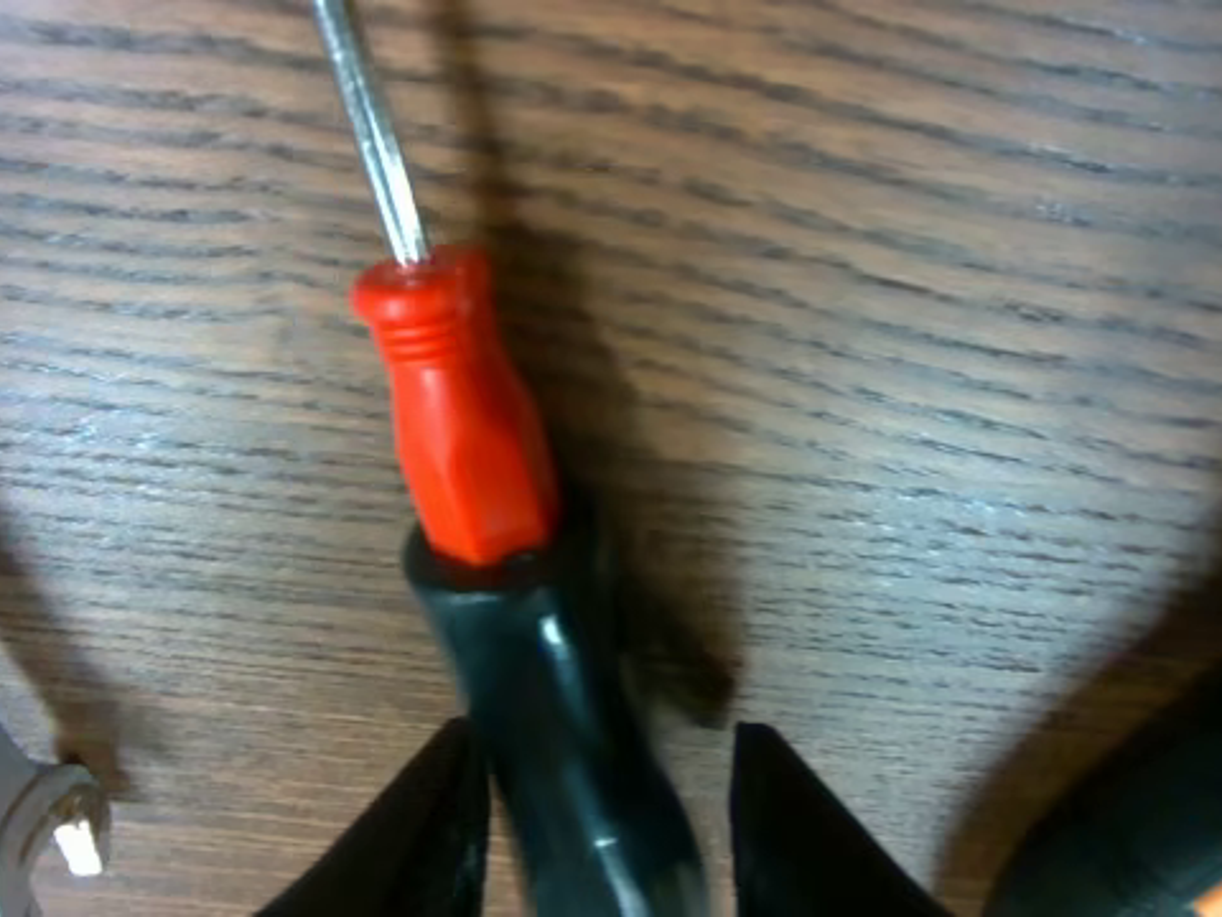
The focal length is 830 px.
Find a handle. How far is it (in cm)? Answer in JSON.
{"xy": [474, 457], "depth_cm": 6.7}
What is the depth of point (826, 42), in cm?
5.9
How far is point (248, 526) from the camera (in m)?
0.084
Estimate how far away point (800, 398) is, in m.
0.076
